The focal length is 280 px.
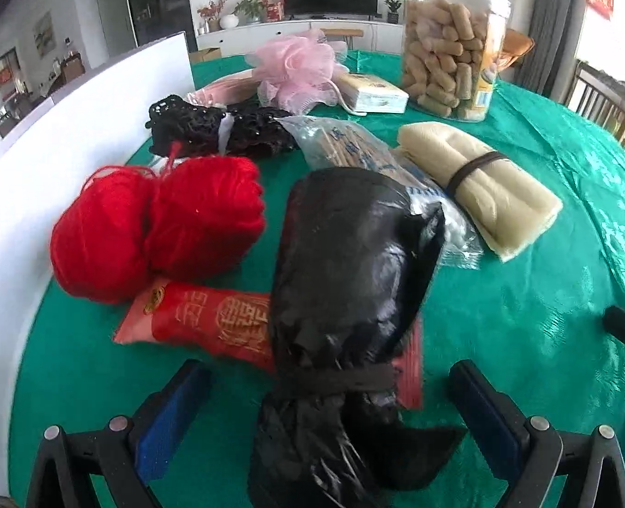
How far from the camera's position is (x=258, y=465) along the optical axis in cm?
5.8

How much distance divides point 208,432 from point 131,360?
2.15 inches

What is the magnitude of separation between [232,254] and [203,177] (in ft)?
0.114

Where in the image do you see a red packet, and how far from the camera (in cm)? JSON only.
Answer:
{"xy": [204, 318], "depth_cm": 9.8}

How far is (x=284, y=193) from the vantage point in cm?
17.4

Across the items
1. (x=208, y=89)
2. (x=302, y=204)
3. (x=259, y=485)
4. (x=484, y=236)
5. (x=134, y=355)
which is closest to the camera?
(x=259, y=485)

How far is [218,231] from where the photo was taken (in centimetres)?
10.6

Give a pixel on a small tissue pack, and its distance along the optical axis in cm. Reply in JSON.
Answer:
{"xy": [374, 96], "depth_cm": 22.5}

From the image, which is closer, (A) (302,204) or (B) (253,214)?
(A) (302,204)

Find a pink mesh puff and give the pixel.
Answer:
(295, 69)

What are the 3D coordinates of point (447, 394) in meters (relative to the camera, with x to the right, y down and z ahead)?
(0.055, 0.057, 0.096)

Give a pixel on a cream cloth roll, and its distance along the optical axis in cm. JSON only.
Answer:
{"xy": [480, 185], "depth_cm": 13.1}

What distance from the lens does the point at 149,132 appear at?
0.251 metres

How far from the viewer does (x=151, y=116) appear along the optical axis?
0.497ft

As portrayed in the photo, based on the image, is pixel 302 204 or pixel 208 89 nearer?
pixel 302 204

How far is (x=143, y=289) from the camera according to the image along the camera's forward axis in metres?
0.113

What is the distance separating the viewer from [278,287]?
0.079m

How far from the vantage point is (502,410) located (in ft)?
0.202

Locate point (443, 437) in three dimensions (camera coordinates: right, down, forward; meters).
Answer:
(0.035, 0.048, 0.057)

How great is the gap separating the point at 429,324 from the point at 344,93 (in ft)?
0.722

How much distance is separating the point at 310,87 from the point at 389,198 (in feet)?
0.635
